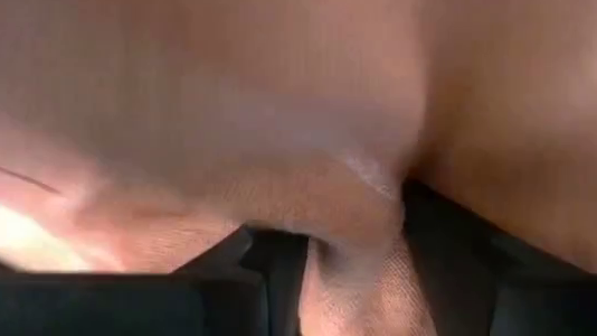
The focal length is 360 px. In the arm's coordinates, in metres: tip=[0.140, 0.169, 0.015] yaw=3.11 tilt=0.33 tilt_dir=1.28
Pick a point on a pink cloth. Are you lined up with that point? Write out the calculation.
Pink cloth: at (350, 235)
Spot straight below the gripper: (361, 196)
Error right in the image: about -0.003 m
Error up in the image: about -0.003 m
Image right, in the arm's axes = (cos(yaw), sin(yaw)) = (cos(3.11), sin(3.11)) = (-1.000, 0.032)
Image up, in the arm's axes = (-sin(yaw), cos(yaw)) = (-0.032, -1.000)
Move = error right * image right + error up * image up = -0.003 * (-1.000, 0.032) + (-0.003) * (-0.032, -1.000) = (0.003, 0.003) m
Target = tip + move = (0.140, 0.169) + (0.003, 0.003) = (0.143, 0.172) m
Distance to move = sqrt(0.003^2 + 0.003^2) = 0.004 m
Lined up (within 0.02 m)? 0.004 < 0.02, so yes
